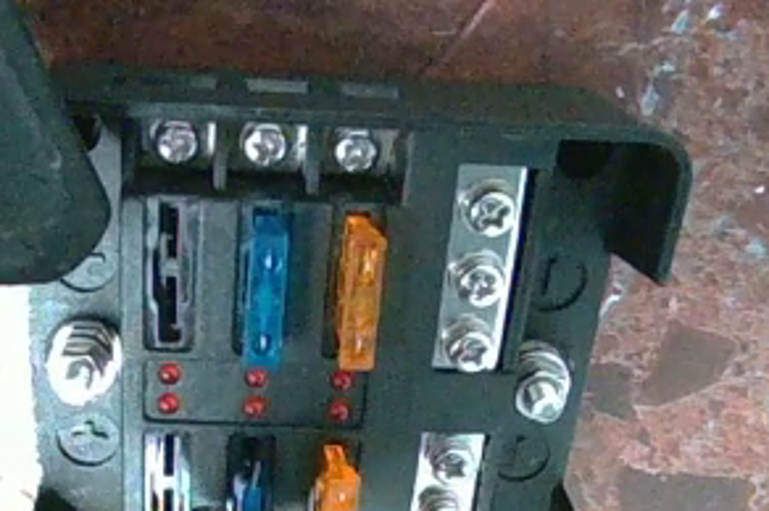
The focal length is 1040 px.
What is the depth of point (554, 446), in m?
0.16
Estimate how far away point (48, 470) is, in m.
0.17
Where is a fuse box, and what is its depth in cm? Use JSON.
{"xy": [370, 393], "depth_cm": 14.7}
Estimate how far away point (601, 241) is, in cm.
14.7
